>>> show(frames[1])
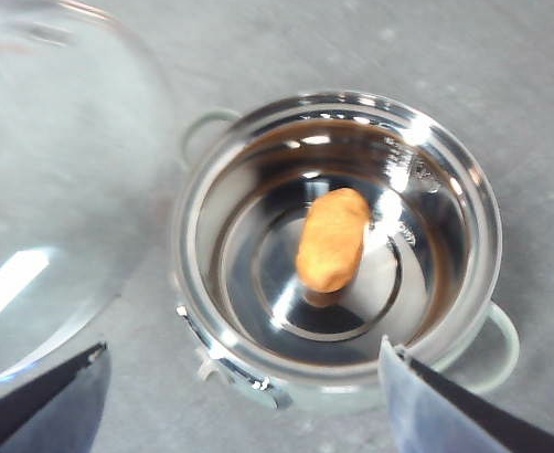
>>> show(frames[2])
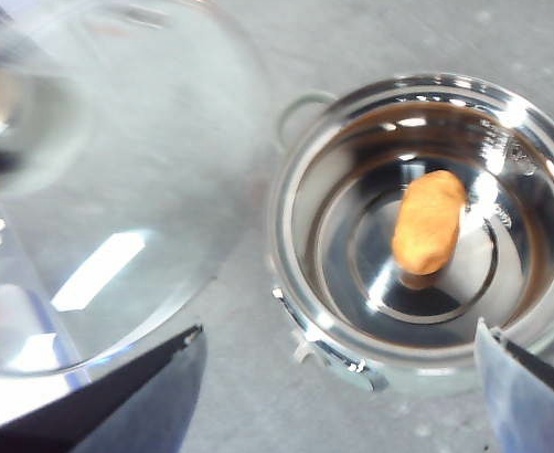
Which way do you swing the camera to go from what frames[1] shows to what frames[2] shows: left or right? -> left
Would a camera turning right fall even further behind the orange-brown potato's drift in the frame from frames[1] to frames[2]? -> no
